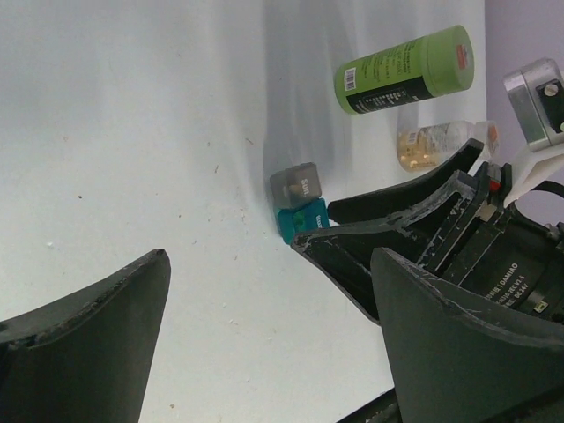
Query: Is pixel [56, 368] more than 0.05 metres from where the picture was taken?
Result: yes
